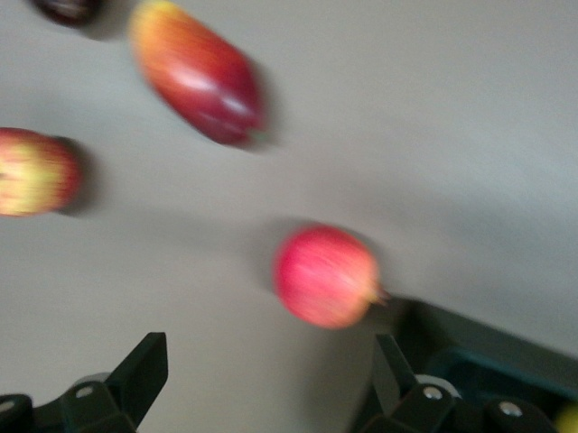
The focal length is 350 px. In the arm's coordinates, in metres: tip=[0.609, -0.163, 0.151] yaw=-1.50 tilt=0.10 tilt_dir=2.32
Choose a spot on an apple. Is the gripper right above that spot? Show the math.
Apple: at (41, 175)
Spot straight below the gripper: (287, 285)
Error right in the picture: about -0.189 m
Error up in the picture: about 0.084 m
Picture right, in the arm's axes = (cos(yaw), sin(yaw)) = (cos(-1.50), sin(-1.50)) = (0.071, -0.997)
Picture up, in the arm's axes = (-sin(yaw), cos(yaw)) = (0.997, 0.071)
Move = error right * picture right + error up * picture up = -0.189 * (0.071, -0.997) + 0.084 * (0.997, 0.071) = (0.070, 0.194) m
Target = tip + move = (0.609, -0.163) + (0.070, 0.194) = (0.679, 0.031) m
Length of the move = sqrt(0.070^2 + 0.194^2) = 0.206 m
Lined up (within 0.02 m)? 0.206 >= 0.02, so no
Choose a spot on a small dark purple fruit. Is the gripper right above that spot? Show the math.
Small dark purple fruit: at (79, 17)
Spot straight below the gripper: (287, 285)
Error right in the picture: about -0.155 m
Error up in the picture: about 0.200 m
Picture right, in the arm's axes = (cos(yaw), sin(yaw)) = (cos(-1.50), sin(-1.50)) = (0.071, -0.997)
Picture up, in the arm's axes = (-sin(yaw), cos(yaw)) = (0.997, 0.071)
Move = error right * picture right + error up * picture up = -0.155 * (0.071, -0.997) + 0.200 * (0.997, 0.071) = (0.188, 0.169) m
Target = tip + move = (0.609, -0.163) + (0.188, 0.169) = (0.797, 0.006) m
Length of the move = sqrt(0.188^2 + 0.169^2) = 0.253 m
Lined up (within 0.02 m)? 0.253 >= 0.02, so no
